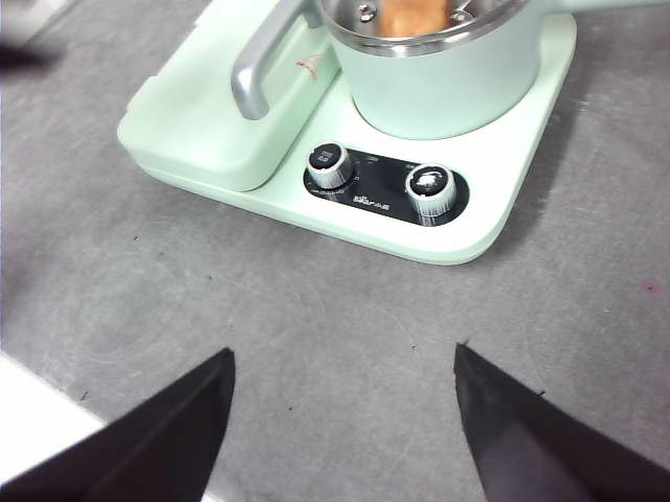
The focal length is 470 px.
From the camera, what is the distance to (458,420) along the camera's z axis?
0.313 m

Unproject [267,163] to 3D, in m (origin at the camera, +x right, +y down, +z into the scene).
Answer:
(-0.061, -0.070, 0.382)

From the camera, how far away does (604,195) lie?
1.196 ft

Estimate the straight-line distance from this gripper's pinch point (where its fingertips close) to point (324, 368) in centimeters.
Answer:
24.3

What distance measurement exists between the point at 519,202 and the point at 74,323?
1.366ft

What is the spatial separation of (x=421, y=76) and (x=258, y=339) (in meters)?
0.235

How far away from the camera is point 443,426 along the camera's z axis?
0.314 meters

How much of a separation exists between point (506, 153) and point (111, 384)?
1.213 ft

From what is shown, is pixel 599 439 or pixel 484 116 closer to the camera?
pixel 599 439

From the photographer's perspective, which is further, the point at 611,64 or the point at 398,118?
the point at 611,64

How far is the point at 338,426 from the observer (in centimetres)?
33.3

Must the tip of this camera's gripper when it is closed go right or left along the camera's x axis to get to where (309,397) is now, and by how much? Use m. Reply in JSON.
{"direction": "left", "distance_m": 0.026}

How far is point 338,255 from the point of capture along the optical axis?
40.4 cm

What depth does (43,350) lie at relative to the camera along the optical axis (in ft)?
1.455

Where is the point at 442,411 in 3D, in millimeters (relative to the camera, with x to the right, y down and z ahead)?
(67, 109, 319)

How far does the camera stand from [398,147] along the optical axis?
0.373 m

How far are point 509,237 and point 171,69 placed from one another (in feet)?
1.143

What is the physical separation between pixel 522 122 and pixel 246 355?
0.914 feet

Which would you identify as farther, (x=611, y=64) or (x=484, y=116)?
(x=611, y=64)

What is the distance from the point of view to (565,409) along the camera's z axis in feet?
0.982

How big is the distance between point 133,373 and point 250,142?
21.9cm

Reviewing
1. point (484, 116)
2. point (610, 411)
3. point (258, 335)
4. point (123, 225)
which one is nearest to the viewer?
point (610, 411)

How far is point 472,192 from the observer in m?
0.334

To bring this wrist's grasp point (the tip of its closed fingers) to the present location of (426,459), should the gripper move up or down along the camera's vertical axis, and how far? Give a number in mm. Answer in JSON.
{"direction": "down", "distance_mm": 107}

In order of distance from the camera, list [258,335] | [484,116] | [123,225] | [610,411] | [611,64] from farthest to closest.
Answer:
[123,225] → [611,64] → [258,335] → [484,116] → [610,411]

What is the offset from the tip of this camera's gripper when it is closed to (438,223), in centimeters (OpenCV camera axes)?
(6.5, -4.8, 20.6)

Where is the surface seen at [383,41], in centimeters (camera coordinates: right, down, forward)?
(2.5, -13.2, 30.0)
